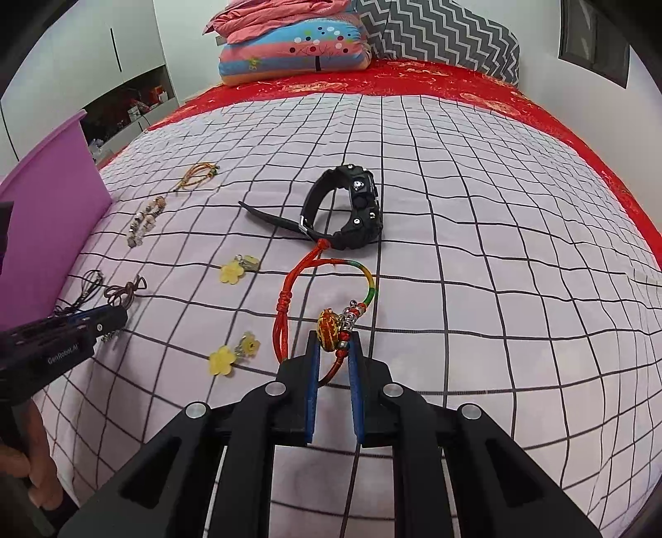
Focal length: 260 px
### depth from camera for the black watch at pixel (352, 215)
17.7 cm.

### depth from camera for pixel (117, 283)
20.0 cm.

### depth from camera for pixel (545, 314)
14.6 cm.

### depth from camera for pixel (454, 313)
15.7 cm.

### depth from camera for pixel (474, 363)
13.6 cm.

### depth from camera for pixel (291, 383)
8.1 cm.

